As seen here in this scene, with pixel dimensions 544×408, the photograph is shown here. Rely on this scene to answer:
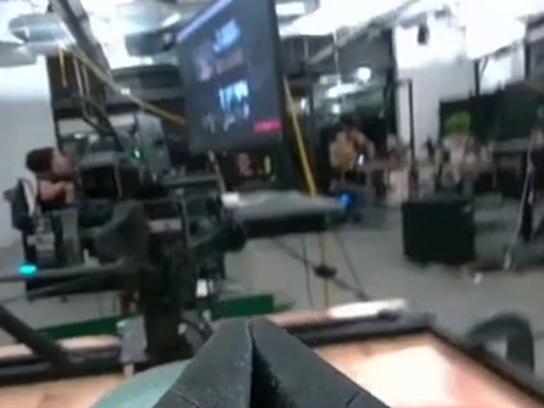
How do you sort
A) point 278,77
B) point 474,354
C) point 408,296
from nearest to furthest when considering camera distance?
point 474,354
point 278,77
point 408,296

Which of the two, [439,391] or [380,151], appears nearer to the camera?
[439,391]

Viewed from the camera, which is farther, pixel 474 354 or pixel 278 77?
pixel 278 77

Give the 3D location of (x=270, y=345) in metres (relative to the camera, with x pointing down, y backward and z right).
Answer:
(0.023, -0.090, -0.001)

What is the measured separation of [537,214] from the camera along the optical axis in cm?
444.7

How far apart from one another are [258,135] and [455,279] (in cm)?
326.2

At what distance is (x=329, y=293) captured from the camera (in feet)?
5.437

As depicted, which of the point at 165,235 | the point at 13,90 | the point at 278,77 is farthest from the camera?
the point at 13,90

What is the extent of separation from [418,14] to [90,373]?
16.889 ft

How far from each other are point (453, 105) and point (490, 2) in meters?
0.871

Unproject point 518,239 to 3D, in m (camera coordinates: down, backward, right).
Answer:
(0.276, -4.528, 1.844)

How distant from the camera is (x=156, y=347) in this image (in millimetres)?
730

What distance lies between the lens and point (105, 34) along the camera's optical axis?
4.824 m

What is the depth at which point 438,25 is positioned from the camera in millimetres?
5211

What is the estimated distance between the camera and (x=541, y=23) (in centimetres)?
488.1

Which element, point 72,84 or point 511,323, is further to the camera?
point 72,84

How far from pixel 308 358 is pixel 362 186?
535.9 centimetres

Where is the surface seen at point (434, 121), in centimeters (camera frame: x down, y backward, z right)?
(-70.8, -521.1, 139.4)

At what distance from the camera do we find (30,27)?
15.649ft

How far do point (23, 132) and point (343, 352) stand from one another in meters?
4.687

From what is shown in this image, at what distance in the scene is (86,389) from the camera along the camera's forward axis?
66.6cm

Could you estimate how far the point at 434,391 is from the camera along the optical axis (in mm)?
624

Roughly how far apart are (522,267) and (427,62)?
196.0 cm
